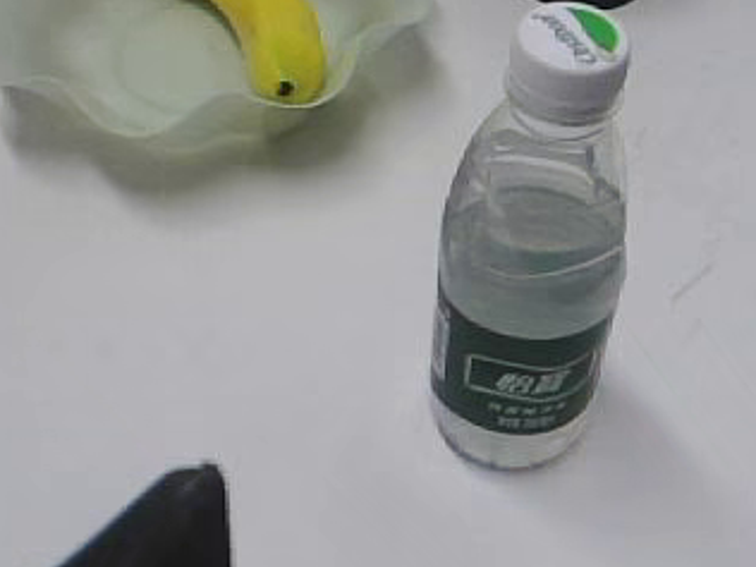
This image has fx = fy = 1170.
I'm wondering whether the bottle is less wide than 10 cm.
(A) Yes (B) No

A

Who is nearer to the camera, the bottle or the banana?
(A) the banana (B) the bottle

B

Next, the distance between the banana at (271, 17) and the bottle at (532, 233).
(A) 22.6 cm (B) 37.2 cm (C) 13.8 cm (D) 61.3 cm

A

